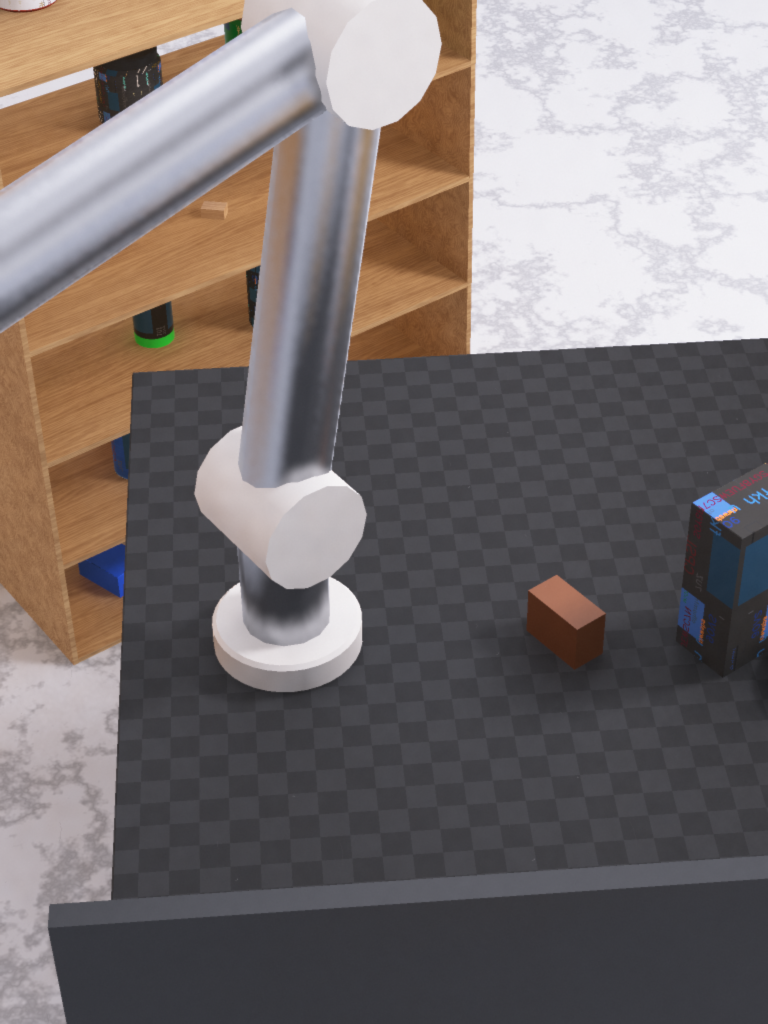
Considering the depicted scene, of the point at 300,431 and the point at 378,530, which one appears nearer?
the point at 300,431

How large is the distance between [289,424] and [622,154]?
2315 mm

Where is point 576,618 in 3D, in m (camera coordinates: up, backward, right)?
(-0.099, -1.816, 0.179)

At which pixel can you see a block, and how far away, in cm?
(565, 622), 181.6 cm

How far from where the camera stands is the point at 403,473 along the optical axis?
2068 millimetres

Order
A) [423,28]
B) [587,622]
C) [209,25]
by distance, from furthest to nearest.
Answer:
[209,25]
[587,622]
[423,28]

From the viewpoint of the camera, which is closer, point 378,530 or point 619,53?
point 378,530

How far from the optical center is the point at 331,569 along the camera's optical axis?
1.760 metres

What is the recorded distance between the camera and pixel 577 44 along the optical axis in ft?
13.751

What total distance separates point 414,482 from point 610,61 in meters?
2.312

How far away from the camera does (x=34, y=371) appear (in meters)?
2.679

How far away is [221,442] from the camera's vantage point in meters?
1.755

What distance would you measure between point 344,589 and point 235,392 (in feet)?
1.286

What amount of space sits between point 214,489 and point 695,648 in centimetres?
48.0

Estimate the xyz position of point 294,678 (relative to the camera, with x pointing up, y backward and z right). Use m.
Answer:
(-0.154, -1.804, -0.083)

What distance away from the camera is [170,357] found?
2.700 m

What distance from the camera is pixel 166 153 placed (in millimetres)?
1413

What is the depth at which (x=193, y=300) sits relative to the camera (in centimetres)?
280.8
